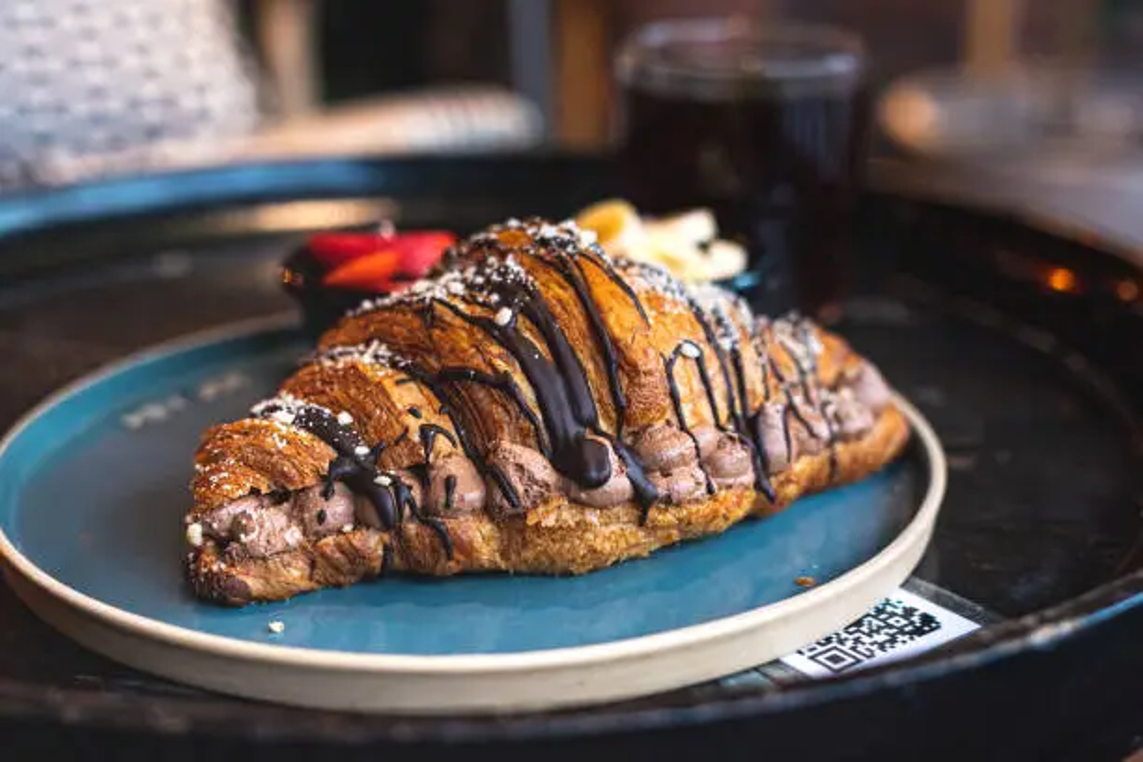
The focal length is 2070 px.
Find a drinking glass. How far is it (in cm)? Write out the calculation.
Location: (751, 142)
Opposite edges: (669, 23), (845, 288)
Span in the image = sqrt((845 - 669)**2 + (288 - 23)**2) = 318 px
Physical span ~ 9.9 cm
Distance = focal length * physical span / span in the image = 2070 * 9.9 / 318 = 64.4 cm
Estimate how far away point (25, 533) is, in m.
0.47
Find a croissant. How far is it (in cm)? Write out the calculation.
Location: (527, 426)
Opposite edges: (197, 482), (874, 370)
Span in the image = sqrt((874 - 197)**2 + (482 - 370)**2) = 686 px
Physical span ~ 15.4 cm
Distance = focal length * physical span / span in the image = 2070 * 15.4 / 686 = 46.5 cm
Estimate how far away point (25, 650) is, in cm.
42.9
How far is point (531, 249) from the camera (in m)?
0.49
